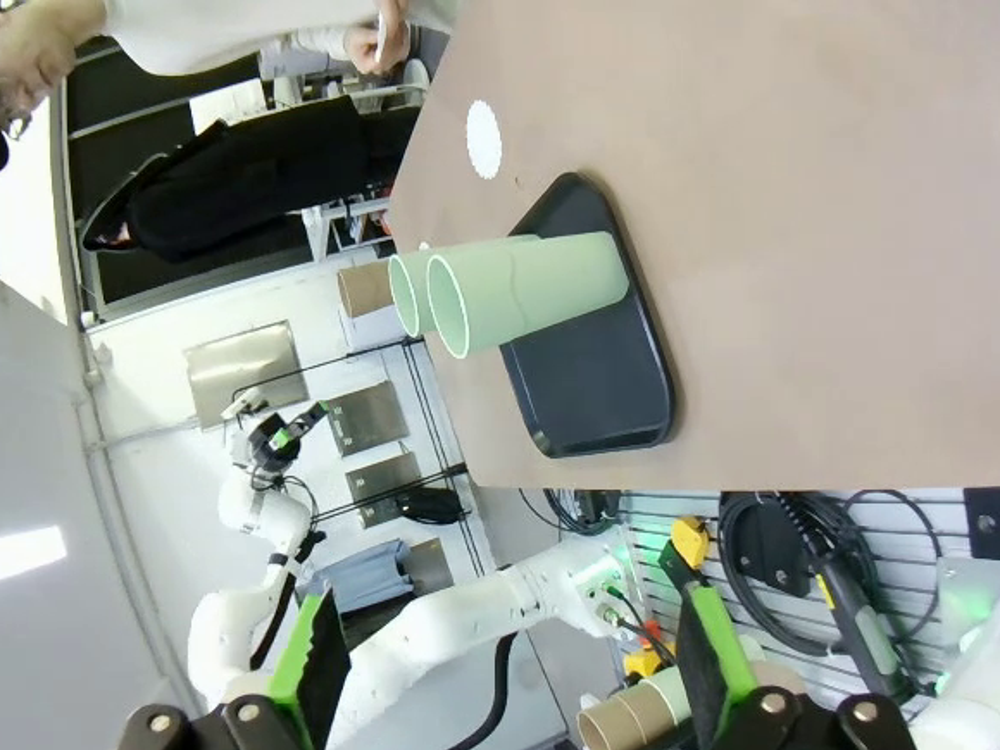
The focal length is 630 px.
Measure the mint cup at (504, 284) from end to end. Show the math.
True size ≈ 16.7 cm
Edges: (432, 311), (614, 245)
Size in the image = √((614 - 432)² + (311 - 245)²) = 194 px
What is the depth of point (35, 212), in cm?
331.2
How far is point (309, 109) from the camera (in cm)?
218.5
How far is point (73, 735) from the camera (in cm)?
198.7
